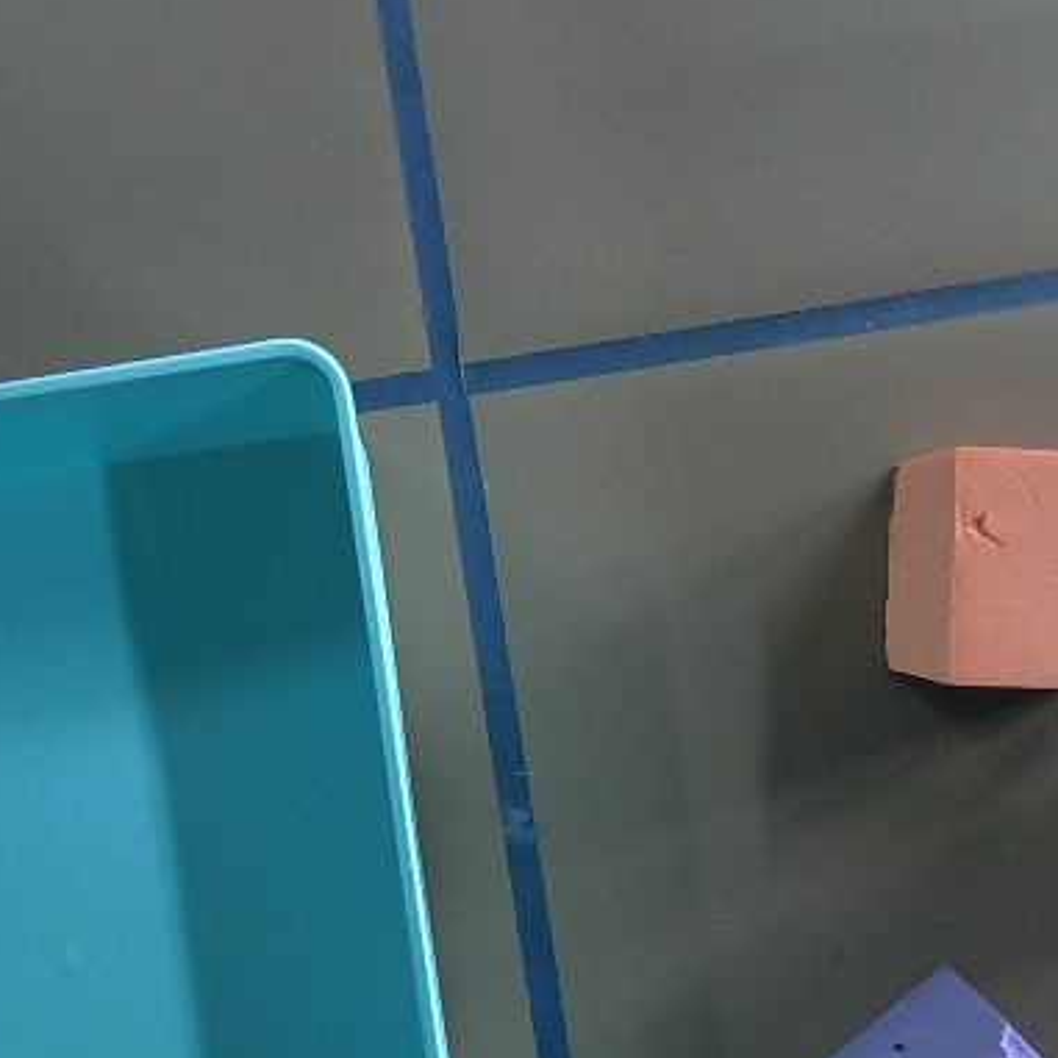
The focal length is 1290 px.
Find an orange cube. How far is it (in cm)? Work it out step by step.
Position in the image: (1045, 567)
Edges: (1041, 688), (1052, 449)
Size in pixels = √((1052 − 1041)² + (688 − 449)²) = 239 px
True size ≈ 6.0 cm
Distance = focal length × true size / size in pixels = 1290 × 6.0 / 239 = 32.4 cm
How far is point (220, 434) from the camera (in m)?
0.374
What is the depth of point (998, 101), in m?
0.383
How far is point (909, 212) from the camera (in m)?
0.385
